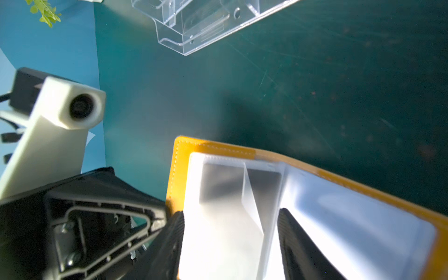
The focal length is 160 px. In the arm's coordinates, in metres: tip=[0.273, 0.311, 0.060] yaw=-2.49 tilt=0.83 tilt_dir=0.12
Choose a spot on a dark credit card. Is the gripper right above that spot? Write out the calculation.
Dark credit card: pixel (220, 184)
Spot straight below the gripper: (239, 206)
Gap right in the picture ≈ -0.009 m
Gap up in the picture ≈ 0.014 m
Picture right, in the arm's axes = (cos(yaw), sin(yaw)) = (cos(-2.49), sin(-2.49)) = (-0.795, -0.606)
Picture up, in the arm's axes = (-sin(yaw), cos(yaw)) = (0.606, -0.795)
Move = gap right × picture right + gap up × picture up = -0.009 × (-0.795, -0.606) + 0.014 × (0.606, -0.795) = (0.016, -0.006) m
New position = tip + move = (0.273, 0.311) + (0.016, -0.006) = (0.289, 0.305) m
Distance to move = √(0.016² + (-0.006)²) = 0.017 m
Lined up (within 0.02 m)? 0.017 < 0.02, so yes
